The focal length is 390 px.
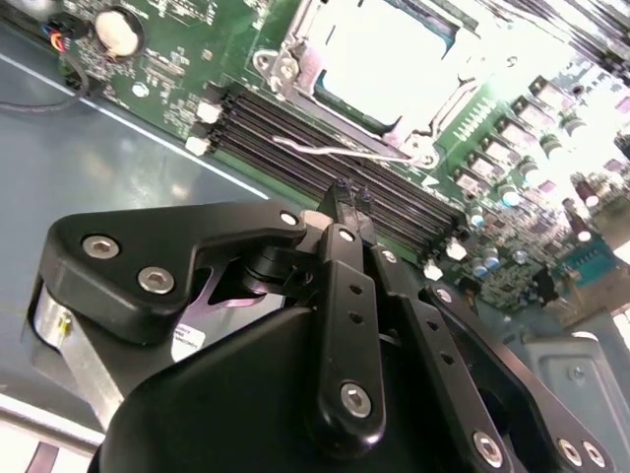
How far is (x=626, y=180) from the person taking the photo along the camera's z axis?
7.38 inches

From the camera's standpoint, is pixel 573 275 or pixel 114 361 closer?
pixel 114 361

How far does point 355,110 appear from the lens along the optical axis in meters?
0.183

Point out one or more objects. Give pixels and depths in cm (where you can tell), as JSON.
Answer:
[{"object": "cpu cover", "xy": [296, 61], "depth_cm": 17.4}, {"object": "thin wire locking lever", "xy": [330, 152]}]

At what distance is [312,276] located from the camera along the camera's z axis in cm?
11.2

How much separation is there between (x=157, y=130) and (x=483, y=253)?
0.653 ft

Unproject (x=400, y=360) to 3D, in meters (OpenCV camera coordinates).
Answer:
(0.020, 0.028, 0.088)

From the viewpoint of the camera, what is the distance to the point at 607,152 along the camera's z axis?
18.1cm

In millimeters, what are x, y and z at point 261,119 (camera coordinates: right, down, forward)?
(-26, -58, 199)

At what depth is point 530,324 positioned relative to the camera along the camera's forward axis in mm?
238

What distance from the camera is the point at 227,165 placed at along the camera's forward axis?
222mm

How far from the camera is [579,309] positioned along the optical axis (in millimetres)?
211

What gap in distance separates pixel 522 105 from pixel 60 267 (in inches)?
7.19

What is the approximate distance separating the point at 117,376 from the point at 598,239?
0.236 meters

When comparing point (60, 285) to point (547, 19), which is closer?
point (60, 285)

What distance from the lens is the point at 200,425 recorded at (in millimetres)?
55

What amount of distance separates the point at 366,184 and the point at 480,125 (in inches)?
2.48

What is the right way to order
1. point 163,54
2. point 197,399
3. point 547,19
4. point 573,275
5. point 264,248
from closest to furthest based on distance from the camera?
point 197,399 < point 264,248 < point 547,19 < point 163,54 < point 573,275
